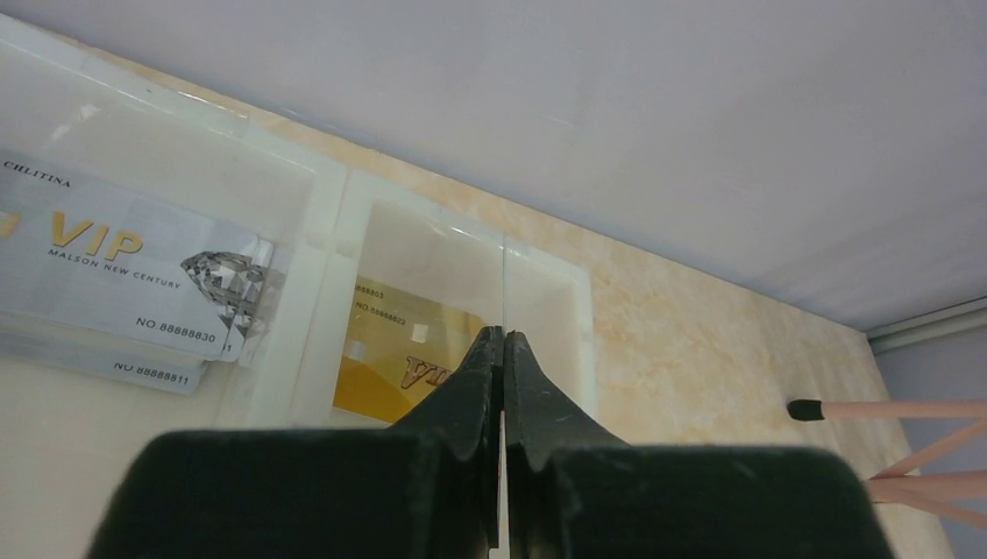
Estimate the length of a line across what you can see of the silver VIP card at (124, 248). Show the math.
Real size ≈ 5.1 cm
Edges: (103, 332), (138, 193)
Apparent size = sqrt((138 - 103)^2 + (332 - 193)^2) = 143 px
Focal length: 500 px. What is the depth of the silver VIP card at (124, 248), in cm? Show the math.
Distance from the camera = focal length * real size / apparent size = 500 * 5.1 / 143 = 17.8 cm
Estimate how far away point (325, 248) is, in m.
0.17
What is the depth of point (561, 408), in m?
0.09
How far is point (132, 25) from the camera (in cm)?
22.3
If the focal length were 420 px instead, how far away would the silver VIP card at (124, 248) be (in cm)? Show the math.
Distance from the camera = focal length * real size / apparent size = 420 * 5.1 / 143 = 15.0 cm
